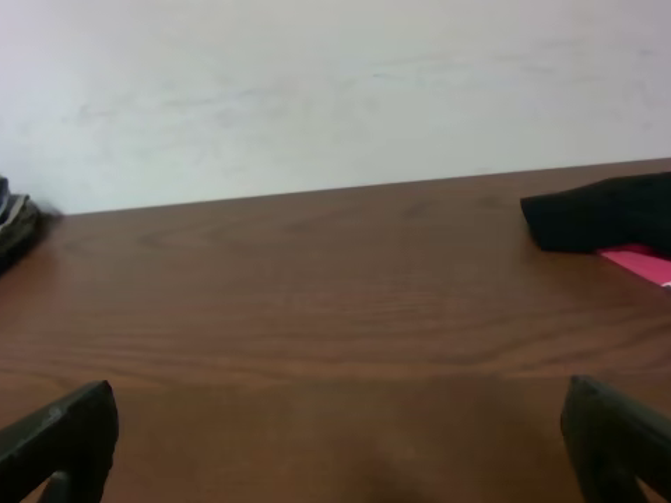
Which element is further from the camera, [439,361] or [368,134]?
[368,134]

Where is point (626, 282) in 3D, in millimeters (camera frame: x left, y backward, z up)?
(-239, -370, -26)

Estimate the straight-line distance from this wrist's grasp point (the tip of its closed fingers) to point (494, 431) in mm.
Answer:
214

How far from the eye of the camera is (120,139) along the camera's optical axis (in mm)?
603

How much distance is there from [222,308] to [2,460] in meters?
0.359

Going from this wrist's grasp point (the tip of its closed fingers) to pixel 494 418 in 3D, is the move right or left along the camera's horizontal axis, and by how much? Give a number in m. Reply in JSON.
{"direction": "right", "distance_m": 0.098}

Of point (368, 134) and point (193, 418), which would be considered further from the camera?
point (368, 134)

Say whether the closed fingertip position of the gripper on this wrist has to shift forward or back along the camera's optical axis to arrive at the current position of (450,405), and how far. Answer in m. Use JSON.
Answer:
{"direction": "forward", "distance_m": 0.197}

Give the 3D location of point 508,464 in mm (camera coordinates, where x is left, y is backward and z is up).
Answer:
(-97, -253, -119)

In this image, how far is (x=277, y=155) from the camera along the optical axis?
58.7 centimetres

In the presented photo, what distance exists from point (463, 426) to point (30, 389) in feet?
1.105

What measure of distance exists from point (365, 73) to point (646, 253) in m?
0.338

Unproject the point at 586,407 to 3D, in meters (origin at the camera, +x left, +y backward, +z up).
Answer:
(-0.048, -0.086, -0.030)

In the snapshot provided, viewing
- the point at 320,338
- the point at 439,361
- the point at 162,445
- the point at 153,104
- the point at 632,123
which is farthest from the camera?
the point at 153,104

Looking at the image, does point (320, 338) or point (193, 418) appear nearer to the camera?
point (193, 418)

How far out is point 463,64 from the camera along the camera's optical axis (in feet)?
1.648

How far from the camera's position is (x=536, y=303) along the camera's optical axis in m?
0.364

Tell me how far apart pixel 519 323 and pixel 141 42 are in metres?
0.513

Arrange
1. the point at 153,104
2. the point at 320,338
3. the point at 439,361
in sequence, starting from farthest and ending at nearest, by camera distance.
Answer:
the point at 153,104, the point at 320,338, the point at 439,361

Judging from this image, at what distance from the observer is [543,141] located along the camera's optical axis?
539mm

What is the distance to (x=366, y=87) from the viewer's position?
52.7 centimetres

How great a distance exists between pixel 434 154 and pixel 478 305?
25.0 cm

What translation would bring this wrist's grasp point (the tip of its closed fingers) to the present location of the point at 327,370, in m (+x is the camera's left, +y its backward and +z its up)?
(0.005, -0.240, -0.054)

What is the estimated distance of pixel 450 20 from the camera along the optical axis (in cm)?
48.1

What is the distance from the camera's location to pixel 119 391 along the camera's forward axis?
0.346 meters

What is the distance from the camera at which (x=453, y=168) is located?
0.568 meters

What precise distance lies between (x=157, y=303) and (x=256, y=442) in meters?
0.209
